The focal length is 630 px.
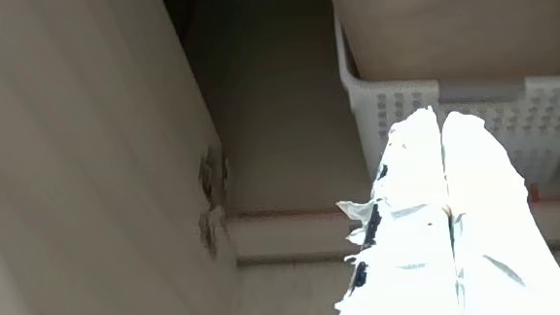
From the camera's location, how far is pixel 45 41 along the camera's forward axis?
38.2 centimetres

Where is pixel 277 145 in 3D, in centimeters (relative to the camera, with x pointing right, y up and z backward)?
(-0.1, 1.4, -80.2)

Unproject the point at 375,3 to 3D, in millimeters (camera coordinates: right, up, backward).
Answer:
(80, 127, -521)

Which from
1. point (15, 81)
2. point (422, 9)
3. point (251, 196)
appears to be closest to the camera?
point (15, 81)

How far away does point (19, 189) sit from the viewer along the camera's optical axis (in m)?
0.347

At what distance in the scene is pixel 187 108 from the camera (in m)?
0.621

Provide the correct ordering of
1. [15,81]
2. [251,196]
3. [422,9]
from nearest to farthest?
1. [15,81]
2. [422,9]
3. [251,196]

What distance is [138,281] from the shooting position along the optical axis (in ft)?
1.587

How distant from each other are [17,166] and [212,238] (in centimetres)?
32.5

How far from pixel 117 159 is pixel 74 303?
0.106 metres

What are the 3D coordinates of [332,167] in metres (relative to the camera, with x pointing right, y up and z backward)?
(0.064, -0.013, -0.769)

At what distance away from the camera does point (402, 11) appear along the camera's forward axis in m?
0.520

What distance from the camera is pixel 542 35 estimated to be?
559mm

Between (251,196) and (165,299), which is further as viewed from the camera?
(251,196)

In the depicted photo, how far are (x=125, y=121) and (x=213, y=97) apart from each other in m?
0.394

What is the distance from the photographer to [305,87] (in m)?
0.849

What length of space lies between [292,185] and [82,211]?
0.383m

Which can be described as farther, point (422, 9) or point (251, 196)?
point (251, 196)

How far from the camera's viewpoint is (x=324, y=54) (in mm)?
878

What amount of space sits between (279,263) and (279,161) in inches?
5.08

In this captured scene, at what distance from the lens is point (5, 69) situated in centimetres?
34.7

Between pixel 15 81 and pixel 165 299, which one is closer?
pixel 15 81

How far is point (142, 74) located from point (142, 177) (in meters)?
0.080
